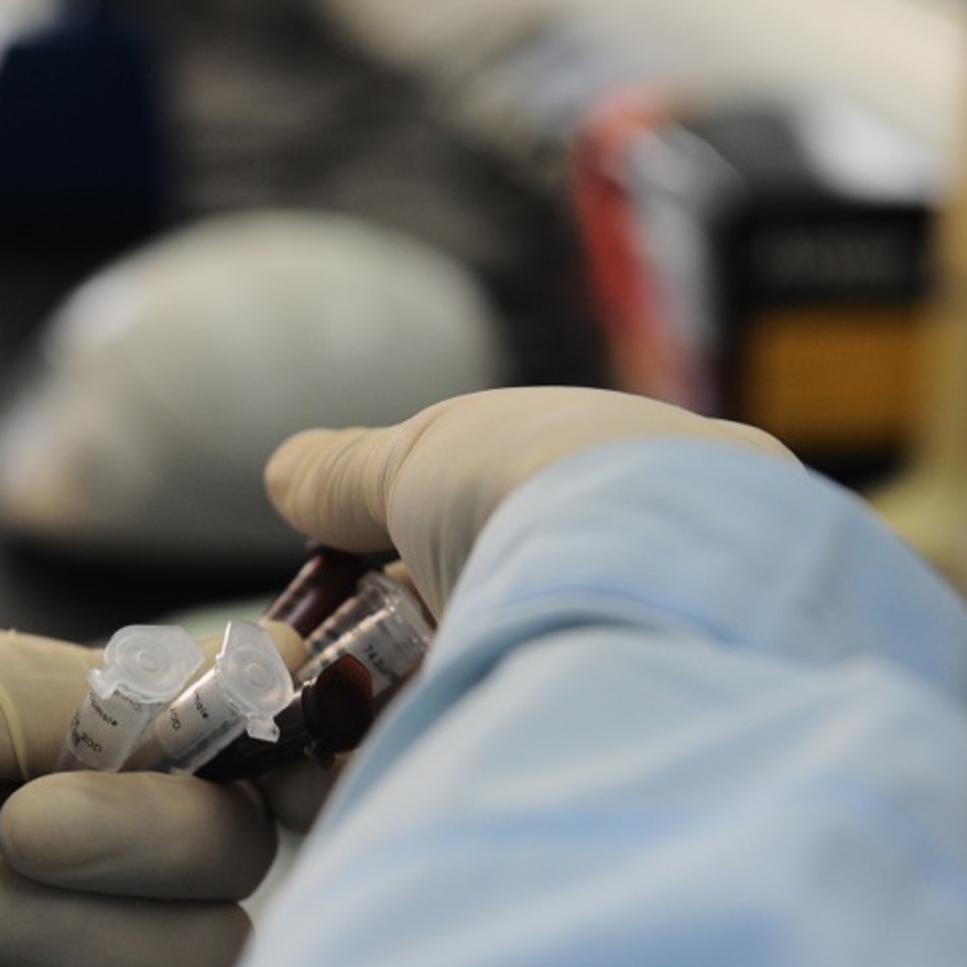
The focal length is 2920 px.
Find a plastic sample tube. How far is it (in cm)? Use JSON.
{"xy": [306, 725], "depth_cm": 48.0}
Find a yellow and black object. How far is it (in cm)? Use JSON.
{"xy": [761, 269], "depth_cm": 114.3}
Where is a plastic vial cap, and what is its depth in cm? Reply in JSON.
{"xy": [253, 678], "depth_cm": 47.4}
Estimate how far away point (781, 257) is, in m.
1.143
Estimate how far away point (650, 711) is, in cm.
40.1
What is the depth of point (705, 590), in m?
0.416
